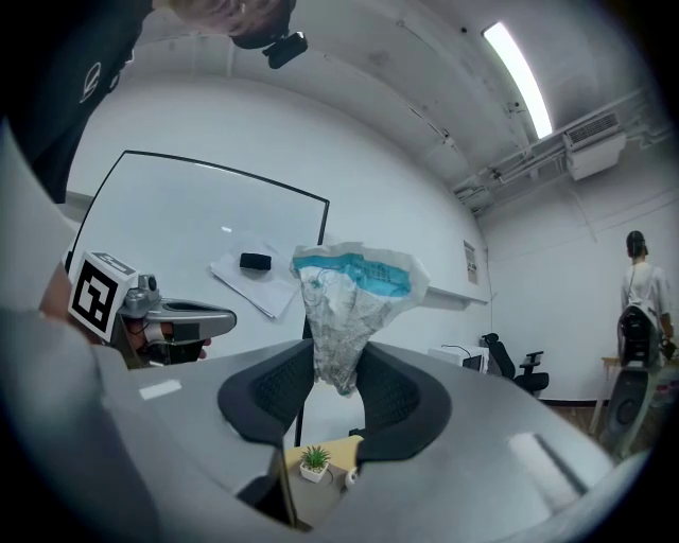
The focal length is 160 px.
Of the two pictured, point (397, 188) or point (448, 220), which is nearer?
point (397, 188)

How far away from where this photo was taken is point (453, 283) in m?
1.452

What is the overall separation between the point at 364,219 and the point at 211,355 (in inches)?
43.30

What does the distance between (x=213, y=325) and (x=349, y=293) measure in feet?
0.521

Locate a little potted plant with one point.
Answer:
(314, 460)

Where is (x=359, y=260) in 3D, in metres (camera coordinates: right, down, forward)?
(0.012, -0.005, 0.096)

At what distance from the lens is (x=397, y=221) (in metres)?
1.231

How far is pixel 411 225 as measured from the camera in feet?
4.291

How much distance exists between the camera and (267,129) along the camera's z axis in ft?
2.865

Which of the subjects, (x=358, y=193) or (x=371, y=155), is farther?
(x=371, y=155)

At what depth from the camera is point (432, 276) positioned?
1.299 meters

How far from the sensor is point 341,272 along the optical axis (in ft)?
0.317

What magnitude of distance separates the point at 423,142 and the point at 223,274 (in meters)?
2.294

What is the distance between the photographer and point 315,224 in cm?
70.2

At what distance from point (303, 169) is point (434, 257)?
1322 mm

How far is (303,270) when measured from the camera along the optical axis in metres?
0.101

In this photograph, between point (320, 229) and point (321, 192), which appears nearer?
point (320, 229)

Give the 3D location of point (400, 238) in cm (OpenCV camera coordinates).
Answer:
(48.0, -24.1, 120.3)
